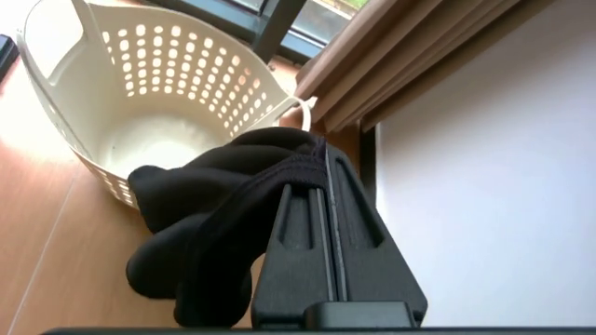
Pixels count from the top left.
Looking at this photo, is the spot at (52,148) or the spot at (80,127) farther from where the picture was taken?
(1) the spot at (80,127) (2) the spot at (52,148)
Answer: 2
What's the distance to the spot at (169,17) from the camera position?
(1) 0.577m (2) 0.314m
Answer: 1
Please tell me the depth of the spot at (23,215) as seen from the camera.
(1) 1.060m (2) 0.669m
Answer: 2
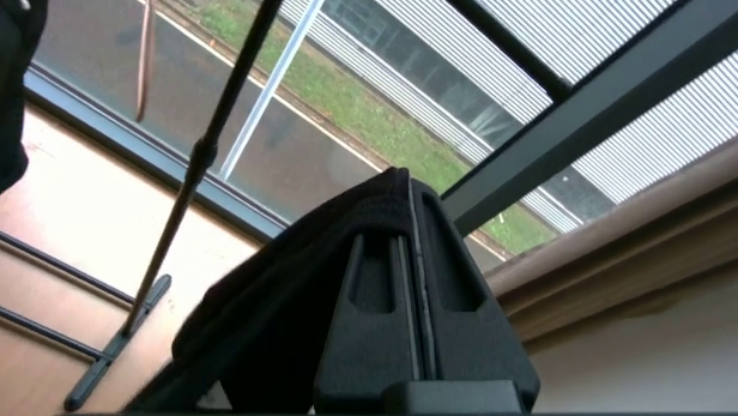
Looking at this photo, is the spot at (119,114) or the spot at (200,41) farther from where the picture was taken?
(1) the spot at (200,41) (2) the spot at (119,114)
Answer: 2
What's the distance to the spot at (367,155) from the camera position?
(1) 0.867m (2) 1.270m
Answer: 2
Please tell me the depth of the spot at (522,275) as seen from the camera.
(1) 0.738m (2) 1.074m
Answer: 2
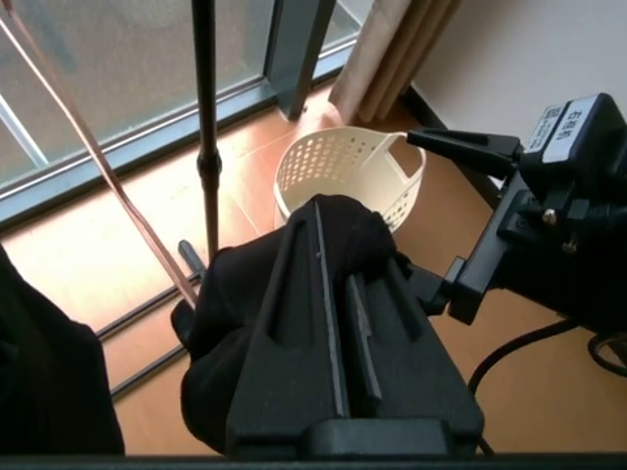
Looking at this photo, is the spot at (468,333) or the spot at (85,97) farther from where the picture was taken?
(1) the spot at (468,333) (2) the spot at (85,97)
Answer: 1
What's the distance to the spot at (353,101) from the camera position?
(1) 1.509m (2) 0.246m (3) 0.824m (4) 0.450m
Answer: 1
Please tell me the depth of the spot at (311,65) as seen from the camera.
(1) 6.347m (2) 1.371m (3) 0.637m (4) 2.950m
Answer: 2
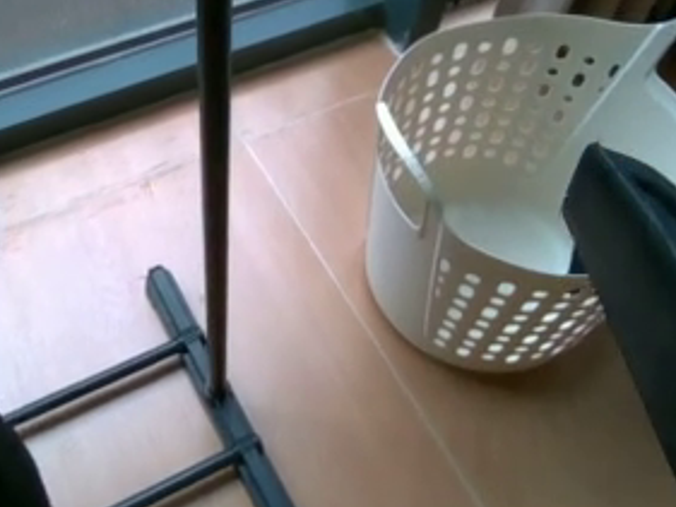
Looking at this photo, is the spot at (246,253) or the spot at (75,450) farther from where the picture was taken?
(1) the spot at (246,253) (2) the spot at (75,450)
Answer: 1
What's the distance to the spot at (494,455) from the camera position?
(1) 1.102m (2) 1.589m (3) 0.764m (4) 0.530m
Answer: 1
Please tell me the depth of the spot at (159,198) as seen from the camera.
(1) 2.672m (2) 0.568m (3) 1.232m
Answer: 3
